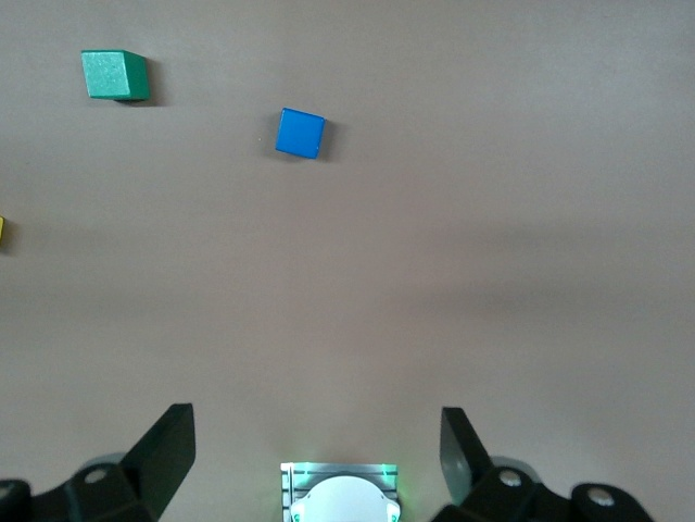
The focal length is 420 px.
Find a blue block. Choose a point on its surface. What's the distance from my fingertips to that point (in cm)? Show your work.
Where the fingertips would meet: pixel (322, 415), depth ≈ 16.4 cm
Blue block: pixel (300, 129), depth ≈ 49.2 cm
Ahead = object depth - fingertip depth = 49.2 - 16.4 = 32.8 cm
Right of the fingertips ≈ -4.8 cm
Down from the fingertips ≈ -21.5 cm
Straight-line distance = sqrt(ahead^2 + right^2 + down^2) = sqrt(32.8^2 + (-4.8)^2 + (-21.5)^2) = 39.5 cm
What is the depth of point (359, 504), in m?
0.657
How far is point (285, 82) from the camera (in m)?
0.520
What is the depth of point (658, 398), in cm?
65.9
